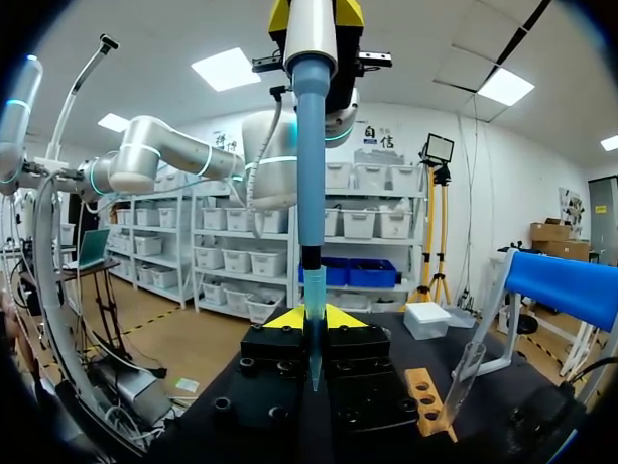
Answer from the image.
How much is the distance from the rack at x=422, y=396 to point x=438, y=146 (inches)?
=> 69.9 in
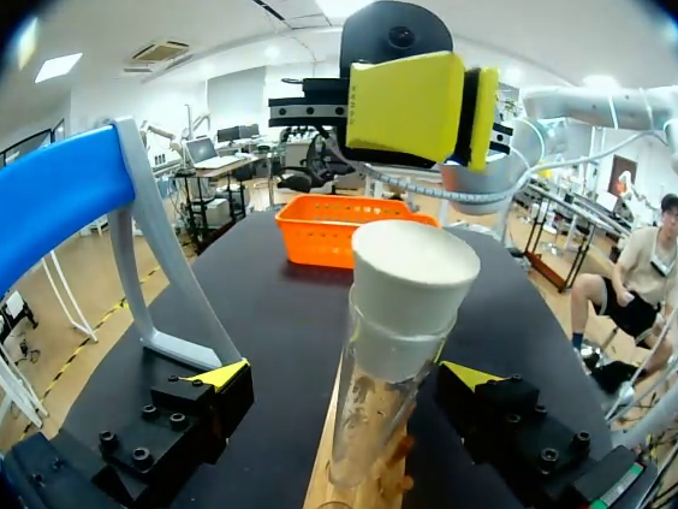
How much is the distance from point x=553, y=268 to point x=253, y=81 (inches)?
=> 248.0 in
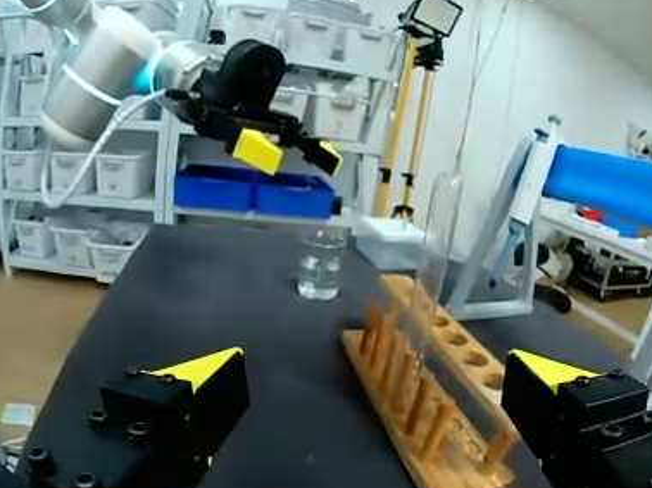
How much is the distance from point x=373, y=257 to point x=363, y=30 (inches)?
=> 62.1 in
